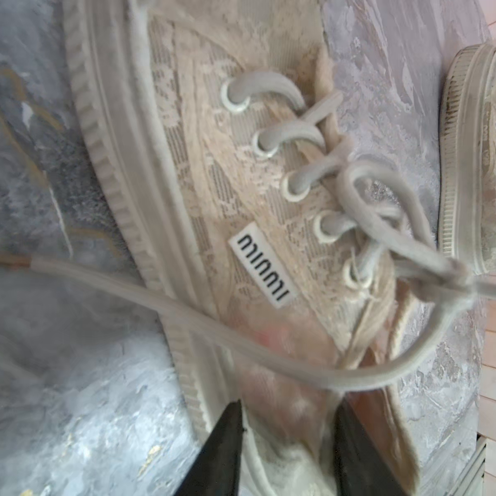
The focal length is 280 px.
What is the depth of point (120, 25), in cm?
7.9
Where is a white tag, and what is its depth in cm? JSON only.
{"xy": [251, 249], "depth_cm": 9.2}
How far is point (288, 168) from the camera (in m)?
0.097
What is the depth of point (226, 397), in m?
0.106
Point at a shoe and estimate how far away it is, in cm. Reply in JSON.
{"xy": [202, 83], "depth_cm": 9.1}
